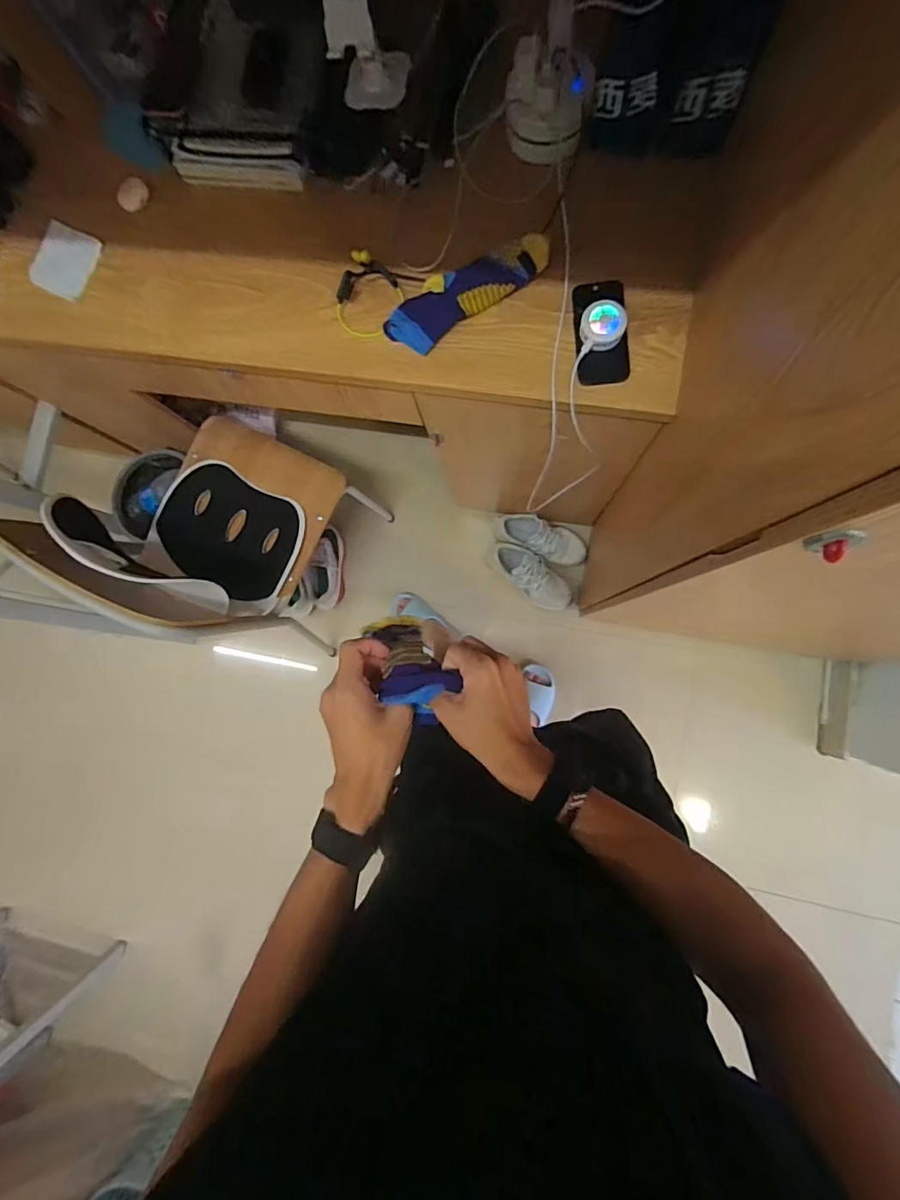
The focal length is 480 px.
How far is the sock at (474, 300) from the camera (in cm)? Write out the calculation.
Endpoints: (391, 342), (546, 235)
Physical size ~ 26.5 cm
Apparent size = sqrt((546 - 391)**2 + (342 - 235)**2) = 188 px
Depth = focal length * physical size / apparent size = 480 * 26.5 / 188 = 67.7 cm
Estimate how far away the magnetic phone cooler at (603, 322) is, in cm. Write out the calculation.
Endpoints: (603, 299), (603, 351)
Physical size ~ 7.1 cm
Apparent size = 351 - 299 = 52 px
Depth = focal length * physical size / apparent size = 480 * 7.1 / 52 = 65.5 cm
